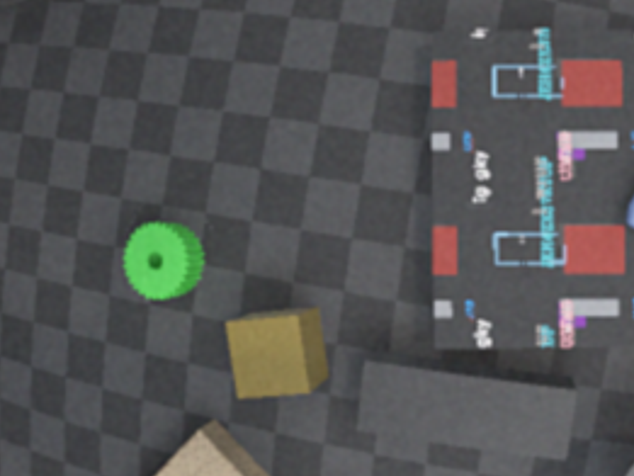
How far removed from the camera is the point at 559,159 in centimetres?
30.8

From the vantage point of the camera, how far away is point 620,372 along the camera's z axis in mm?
328

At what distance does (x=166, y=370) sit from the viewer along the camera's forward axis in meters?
0.395

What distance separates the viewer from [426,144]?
1.158 feet

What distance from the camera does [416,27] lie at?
35.4 centimetres

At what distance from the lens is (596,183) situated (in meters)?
0.304

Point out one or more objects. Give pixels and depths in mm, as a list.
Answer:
- gear (151, 261): 379 mm
- block (467, 404): 319 mm
- book (589, 149): 305 mm

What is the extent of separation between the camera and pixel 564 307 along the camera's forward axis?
30.9cm
